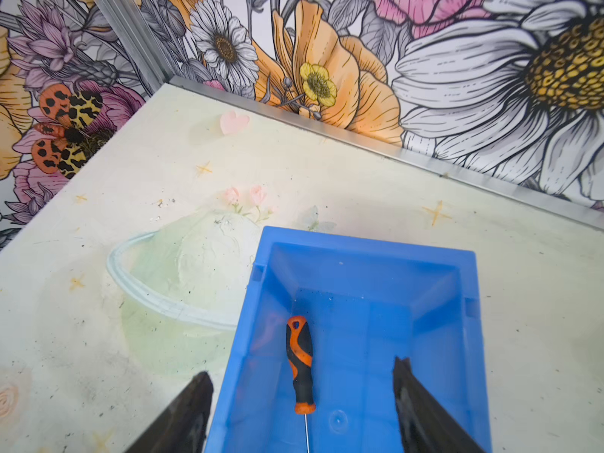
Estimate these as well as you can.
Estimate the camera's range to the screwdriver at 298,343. Looks like 25.0 centimeters.
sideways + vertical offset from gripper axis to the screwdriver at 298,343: You'd move 0.2 centimeters left and 11.2 centimeters down.
